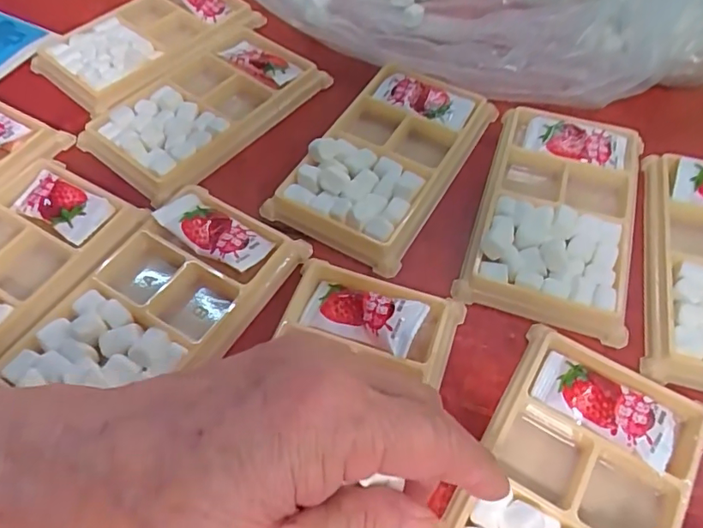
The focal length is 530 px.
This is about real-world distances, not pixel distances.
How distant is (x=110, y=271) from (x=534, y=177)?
0.745 feet

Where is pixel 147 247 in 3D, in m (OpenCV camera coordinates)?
(-0.101, -0.008, 0.265)

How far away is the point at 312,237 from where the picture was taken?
279 millimetres

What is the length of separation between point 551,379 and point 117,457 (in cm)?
17.3

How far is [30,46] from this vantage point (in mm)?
360

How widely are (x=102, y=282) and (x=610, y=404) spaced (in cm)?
23.1

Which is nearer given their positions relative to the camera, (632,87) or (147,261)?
(147,261)

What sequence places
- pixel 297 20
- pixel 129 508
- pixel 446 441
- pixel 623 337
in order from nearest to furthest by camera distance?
1. pixel 129 508
2. pixel 446 441
3. pixel 623 337
4. pixel 297 20

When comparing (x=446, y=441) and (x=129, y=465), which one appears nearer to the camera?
(x=129, y=465)

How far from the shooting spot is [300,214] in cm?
27.7

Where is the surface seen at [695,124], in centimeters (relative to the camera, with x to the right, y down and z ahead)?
(22.7, -9.2, 35.2)

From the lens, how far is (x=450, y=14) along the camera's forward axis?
382mm

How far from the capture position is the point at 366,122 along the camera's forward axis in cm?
33.0

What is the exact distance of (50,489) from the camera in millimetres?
125

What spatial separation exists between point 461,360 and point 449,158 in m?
0.118

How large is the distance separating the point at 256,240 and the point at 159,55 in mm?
172

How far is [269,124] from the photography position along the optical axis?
32.2 cm

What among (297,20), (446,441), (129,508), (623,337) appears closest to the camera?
(129,508)

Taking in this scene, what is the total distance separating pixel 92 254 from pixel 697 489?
28.3 centimetres

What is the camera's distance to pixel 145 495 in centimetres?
12.3

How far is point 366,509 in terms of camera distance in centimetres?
15.3

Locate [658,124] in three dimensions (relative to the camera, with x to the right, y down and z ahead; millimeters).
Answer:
(193, -87, 335)

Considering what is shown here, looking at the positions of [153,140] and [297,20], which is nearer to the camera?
[153,140]
